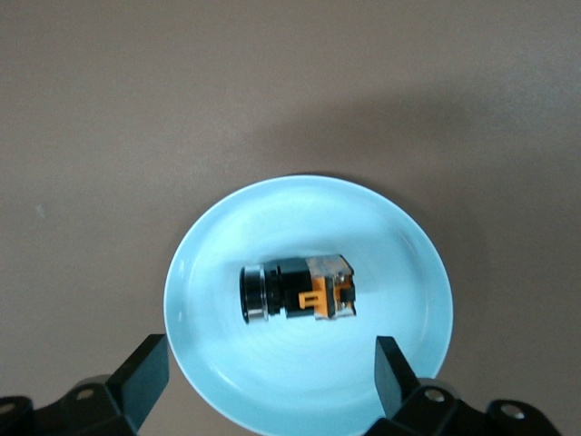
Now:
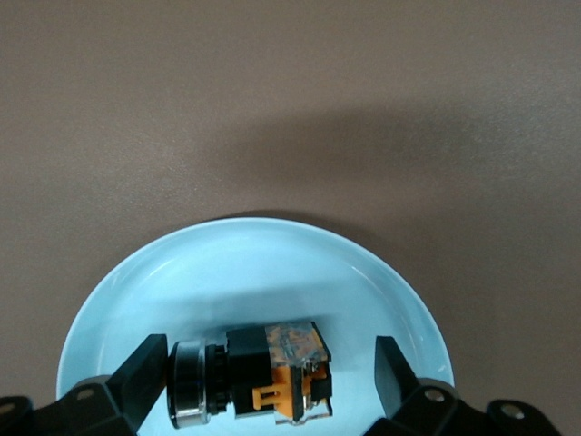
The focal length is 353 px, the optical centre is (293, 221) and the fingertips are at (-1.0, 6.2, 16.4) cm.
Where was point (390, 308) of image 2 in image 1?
[402, 242]
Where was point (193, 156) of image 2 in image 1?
[250, 135]
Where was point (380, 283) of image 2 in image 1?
[395, 223]
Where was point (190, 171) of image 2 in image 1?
[248, 146]
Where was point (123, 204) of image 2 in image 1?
[201, 174]
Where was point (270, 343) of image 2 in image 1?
[310, 266]
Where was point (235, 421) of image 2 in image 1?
[287, 321]
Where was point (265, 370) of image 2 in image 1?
[307, 281]
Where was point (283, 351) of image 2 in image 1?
[319, 270]
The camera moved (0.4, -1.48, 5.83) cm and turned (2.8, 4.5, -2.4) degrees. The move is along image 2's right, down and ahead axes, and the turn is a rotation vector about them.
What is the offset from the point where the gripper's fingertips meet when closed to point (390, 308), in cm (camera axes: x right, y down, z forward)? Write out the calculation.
Same point in image 1: (402, 242)
Lens distortion: small
Without the rotation = (402, 242) rotated by (-2.8, -4.5, 2.4) degrees = (371, 263)
Disparity in y = 263 - 308 = -45 px
Pixels from centre = 263 - 221 = 42 px
Depth = (focal length · move down - pixels from centre · move ahead) / disparity = (353 · (-1.48) - 42 · 5.83) / (-45) = (-522.44 - 244.86) / (-45) = -767.3 / (-45) = 17.1 cm
Right of the camera = (x - centre x) · depth / focal length = (390 - 293) · 17.1 / 353 = 4.7 cm
Down from the camera = (y - centre y) · depth / focal length = (308 - 221) · 17.1 / 353 = 4.2 cm
Offset = (right, down, depth) - fingertips = (4.7, 4.2, 17.1) - (-1.0, 6.2, 16.4) = (5.7, -2.0, 0.7) cm
Between the fingers? no
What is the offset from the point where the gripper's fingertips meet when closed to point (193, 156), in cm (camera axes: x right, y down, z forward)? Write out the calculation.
Same point in image 1: (250, 135)
Lens distortion: small
Without the rotation = (250, 135) rotated by (-2.8, -4.5, 2.4) degrees = (225, 150)
Disparity in x = 225 - 193 = 32 px
Pixels from centre = 225 - 293 = -68 px
Depth = (focal length · move right - pixels from centre · move ahead) / disparity = (353 · 0.4 - (-68) · 5.83) / 32 = (141.2 - (-396.44)) / 32 = 537.64 / 32 = 16.8 cm
Right of the camera = (x - centre x) · depth / focal length = (193 - 293) · 16.8 / 353 = -4.8 cm
Down from the camera = (y - centre y) · depth / focal length = (156 - 221) · 16.8 / 353 = -3.1 cm
Offset = (right, down, depth) - fingertips = (-4.8, -3.1, 16.8) - (-1.0, 6.2, 16.4) = (-3.8, -9.3, 0.4) cm
Between the fingers? no
